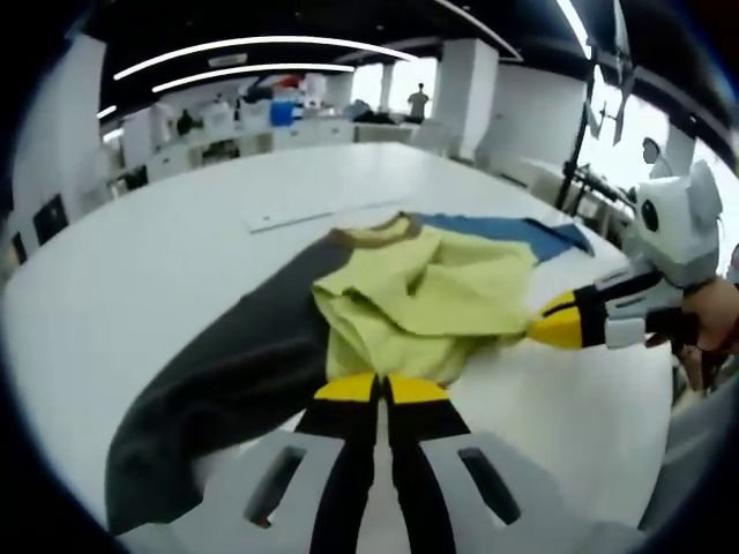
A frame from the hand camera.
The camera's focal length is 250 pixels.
Operator: which of pixel [477, 134] and pixel [322, 70] does the camera see from farther away
Robot: pixel [322, 70]
Operator: Are the camera and pixel [390, 156] separated by more than 57 centimetres? Return a boolean.
Robot: true
Operator: Pixel [377, 64] nearer to the lens than pixel [558, 324]? Return a boolean.
Robot: false
Operator: What distance separates pixel [477, 134] from pixel [390, 156]?
Robot: 384 centimetres
